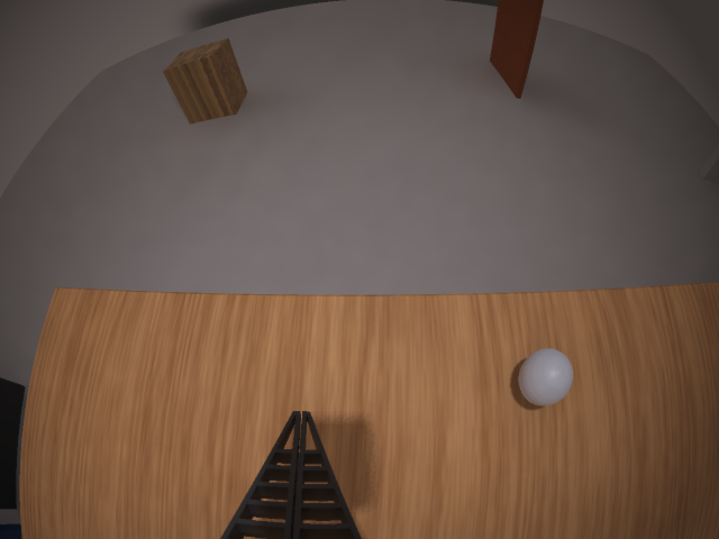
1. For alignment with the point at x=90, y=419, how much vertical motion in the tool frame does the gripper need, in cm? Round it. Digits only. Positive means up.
-7
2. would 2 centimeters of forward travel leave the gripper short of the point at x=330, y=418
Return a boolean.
true
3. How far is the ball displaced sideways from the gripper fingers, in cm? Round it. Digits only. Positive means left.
-13
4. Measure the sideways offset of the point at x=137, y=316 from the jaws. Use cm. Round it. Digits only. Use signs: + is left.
14
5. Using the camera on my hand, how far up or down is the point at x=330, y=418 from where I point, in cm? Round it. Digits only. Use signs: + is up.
-4
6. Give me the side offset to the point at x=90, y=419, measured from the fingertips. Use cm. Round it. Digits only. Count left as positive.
18
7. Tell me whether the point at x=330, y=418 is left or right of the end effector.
right
